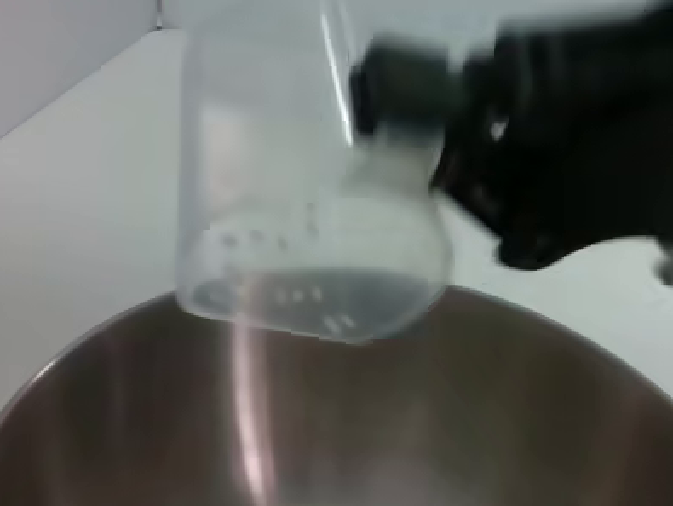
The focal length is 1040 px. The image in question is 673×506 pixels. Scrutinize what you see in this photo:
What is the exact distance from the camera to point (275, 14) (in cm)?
79.5

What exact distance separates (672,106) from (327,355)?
0.151 m

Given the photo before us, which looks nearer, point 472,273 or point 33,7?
point 472,273

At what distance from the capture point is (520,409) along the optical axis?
36.9 cm

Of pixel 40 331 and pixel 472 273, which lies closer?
pixel 40 331

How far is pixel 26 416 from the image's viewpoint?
12.36 inches

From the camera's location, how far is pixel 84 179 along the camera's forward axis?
0.603m

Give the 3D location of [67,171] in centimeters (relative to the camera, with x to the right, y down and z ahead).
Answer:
(-16.0, -4.9, 61.1)

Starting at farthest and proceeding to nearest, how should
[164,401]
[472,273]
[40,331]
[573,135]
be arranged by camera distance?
[472,273]
[40,331]
[164,401]
[573,135]

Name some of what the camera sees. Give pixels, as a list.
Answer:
- cup (283,195)

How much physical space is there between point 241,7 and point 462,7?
0.172 meters

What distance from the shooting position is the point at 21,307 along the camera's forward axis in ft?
1.625

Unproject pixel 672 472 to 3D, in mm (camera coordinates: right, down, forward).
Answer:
(103, 67, 328)

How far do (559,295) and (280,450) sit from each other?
0.209 meters

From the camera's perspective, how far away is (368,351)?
384 mm

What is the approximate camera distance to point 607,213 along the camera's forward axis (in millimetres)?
323

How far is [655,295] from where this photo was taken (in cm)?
54.5

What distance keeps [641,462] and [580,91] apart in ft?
0.397
